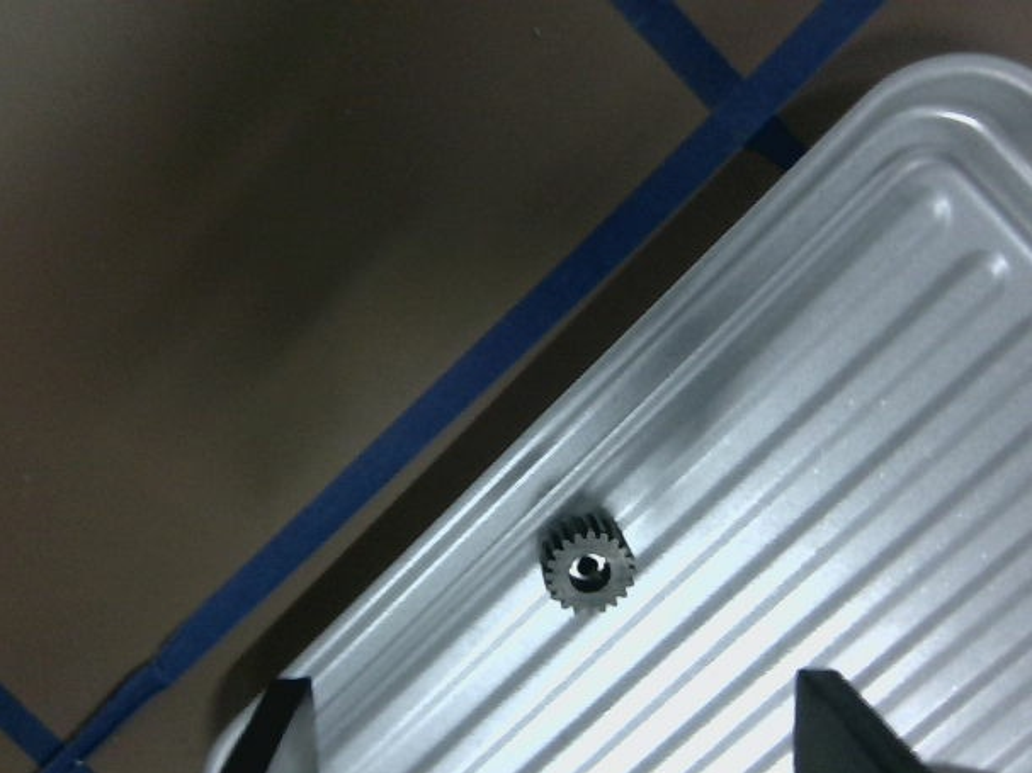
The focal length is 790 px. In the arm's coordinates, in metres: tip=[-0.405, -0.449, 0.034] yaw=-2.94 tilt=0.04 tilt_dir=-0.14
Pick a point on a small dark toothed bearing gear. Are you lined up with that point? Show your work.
Small dark toothed bearing gear: pixel (587, 561)
Where the gripper would land: (545, 625)
Gap right in the image: about 0.011 m
Gap up in the image: about 0.017 m
Image right, in the arm's axes = (cos(yaw), sin(yaw)) = (cos(-2.94), sin(-2.94)) = (-0.980, -0.200)
Image up, in the arm's axes = (-sin(yaw), cos(yaw)) = (0.200, -0.980)
Move = gap right * image right + gap up * image up = 0.011 * (-0.980, -0.200) + 0.017 * (0.200, -0.980) = (-0.007, -0.019) m
New position = tip + move = (-0.405, -0.449) + (-0.007, -0.019) = (-0.412, -0.468) m
Length of the move = sqrt((-0.007)^2 + (-0.019)^2) = 0.02025 m
Lined up (within 0.02 m)? 0.02025 >= 0.02, so no
